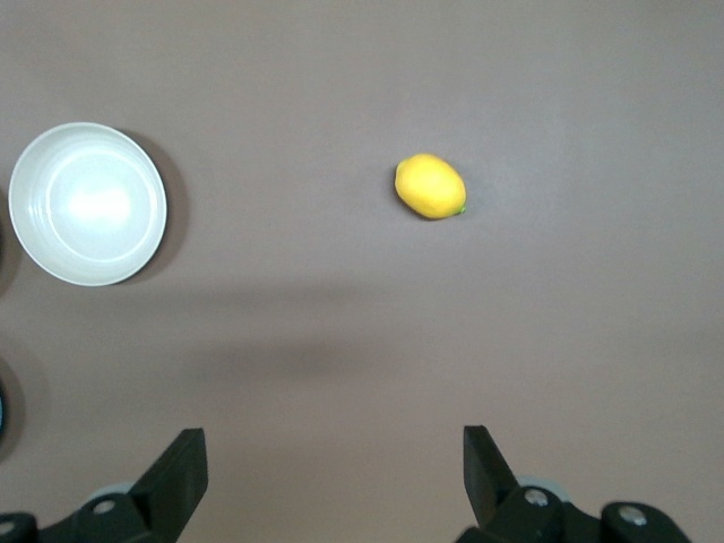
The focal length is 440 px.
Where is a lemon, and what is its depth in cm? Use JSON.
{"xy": [428, 183], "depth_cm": 49.0}
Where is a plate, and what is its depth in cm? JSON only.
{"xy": [86, 197], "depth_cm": 54.9}
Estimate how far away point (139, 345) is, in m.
0.577
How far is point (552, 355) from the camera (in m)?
0.548
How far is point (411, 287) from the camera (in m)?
0.548
